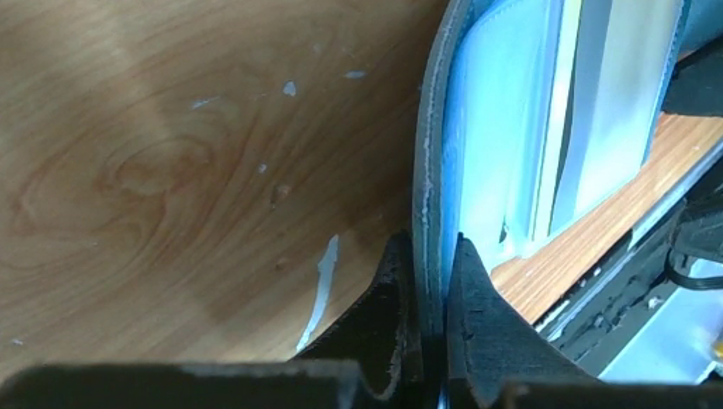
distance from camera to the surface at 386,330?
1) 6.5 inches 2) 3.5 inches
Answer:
2)
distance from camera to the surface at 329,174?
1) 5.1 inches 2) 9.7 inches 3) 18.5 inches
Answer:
1)
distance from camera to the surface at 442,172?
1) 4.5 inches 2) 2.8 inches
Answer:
1)
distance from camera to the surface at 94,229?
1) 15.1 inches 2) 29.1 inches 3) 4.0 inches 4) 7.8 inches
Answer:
3)
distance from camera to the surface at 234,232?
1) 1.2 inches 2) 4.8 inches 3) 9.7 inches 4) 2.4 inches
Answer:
2)
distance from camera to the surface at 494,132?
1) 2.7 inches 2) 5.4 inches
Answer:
2)
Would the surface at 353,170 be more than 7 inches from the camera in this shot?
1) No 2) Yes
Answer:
1)
